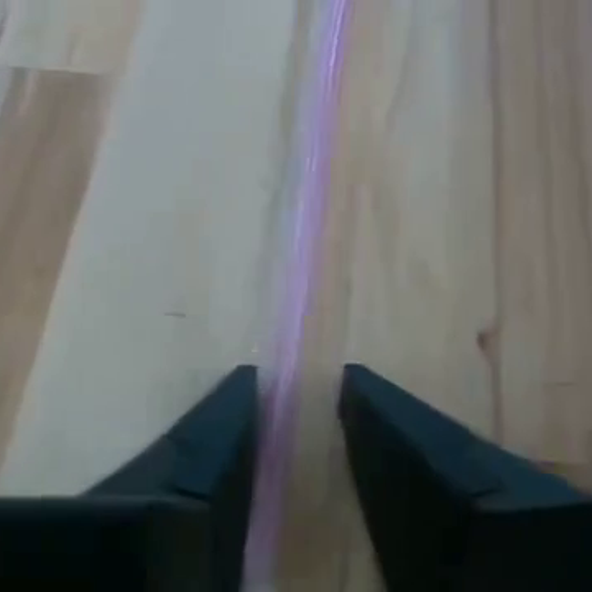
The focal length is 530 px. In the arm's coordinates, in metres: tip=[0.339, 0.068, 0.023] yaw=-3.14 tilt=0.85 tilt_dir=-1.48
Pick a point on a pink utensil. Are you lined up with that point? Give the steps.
Pink utensil: at (305, 198)
Going straight down, the gripper lands at: (304, 393)
Error right in the picture ≈ 0.002 m
Error up in the picture ≈ 0.036 m
Picture right, in the arm's axes = (cos(yaw), sin(yaw)) = (cos(-3.14), sin(-3.14)) = (-1.000, -0.002)
Picture up, in the arm's axes = (-sin(yaw), cos(yaw)) = (0.002, -1.000)
Move = error right × picture right + error up × picture up = 0.002 × (-1.000, -0.002) + 0.036 × (0.002, -1.000) = (-0.002, -0.036) m
New position = tip + move = (0.339, 0.068) + (-0.002, -0.036) = (0.337, 0.032) m
Length of the move = √((-0.002)² + (-0.036)²) = 0.036 m
Lined up (within 0.02 m)? 0.036 ≥ 0.02, so no
